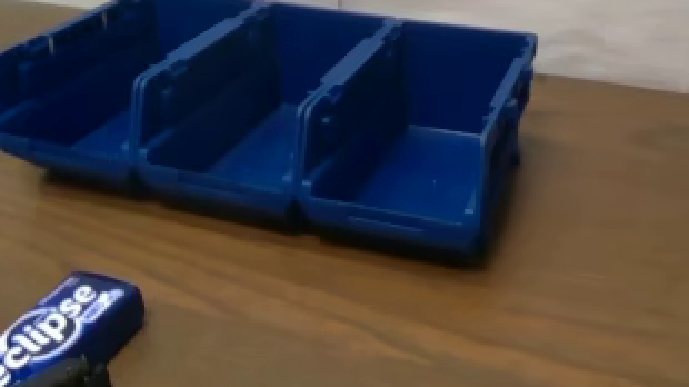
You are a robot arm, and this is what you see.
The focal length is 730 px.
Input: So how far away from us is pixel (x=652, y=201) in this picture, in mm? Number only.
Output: 438
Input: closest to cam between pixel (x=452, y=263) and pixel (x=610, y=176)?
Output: pixel (x=452, y=263)
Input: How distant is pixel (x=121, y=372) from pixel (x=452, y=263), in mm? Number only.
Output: 168
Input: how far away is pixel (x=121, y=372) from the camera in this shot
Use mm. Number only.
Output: 344
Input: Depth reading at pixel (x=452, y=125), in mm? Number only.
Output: 506
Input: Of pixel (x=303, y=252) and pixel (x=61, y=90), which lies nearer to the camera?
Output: pixel (x=303, y=252)
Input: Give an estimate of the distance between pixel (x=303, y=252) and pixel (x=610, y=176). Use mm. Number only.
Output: 208
